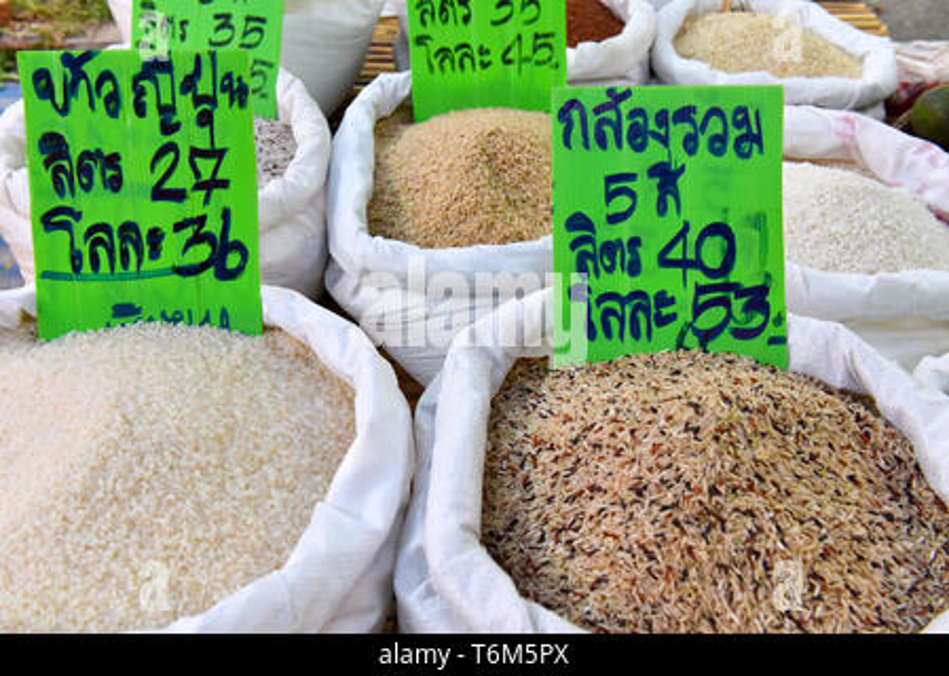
The green price tag with thai text at <142, 189>: how wide? [centimeters]
Answer:
24 cm
how long is the thing, the pile of grain at <761, 47>
[centimeters]
Answer:
29 cm
What's the depth to the green price tag with thai text at <142, 189>? [centimeters]
Answer:
142 cm
Compare the depth of the pile of grain at <761, 47> and the white woven sack at <400, 263>. Which is farther?
Answer:
the pile of grain
